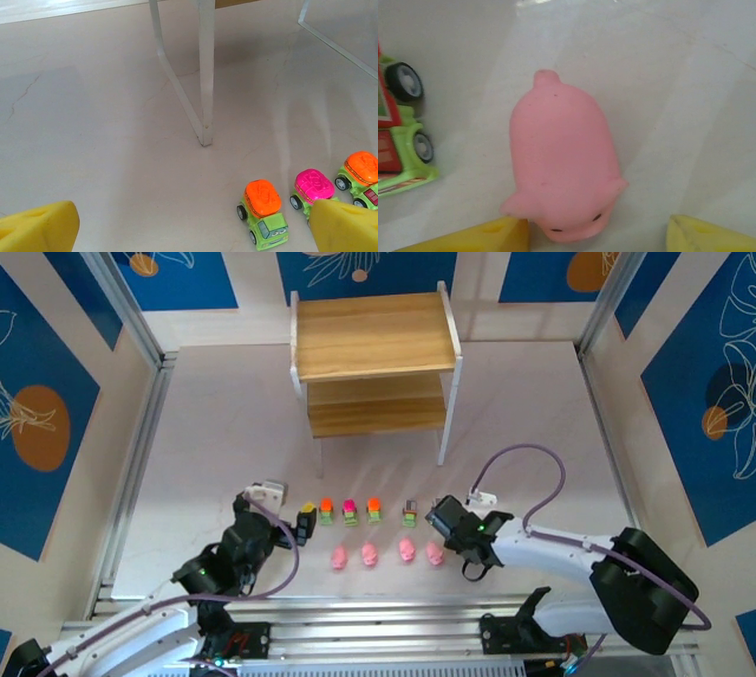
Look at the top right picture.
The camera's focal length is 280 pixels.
**L/R offset to the green car at <395, 144> from the tips, in cm?**
6.0 centimeters to the left

**From this vantage point, how far off is the green car at <395, 144>, in cm?**
8.2 centimeters

**Vertically, in the gripper's view, how far is the green car at <395, 144> from the jaws' center line, in cm?**
3.2 centimeters up

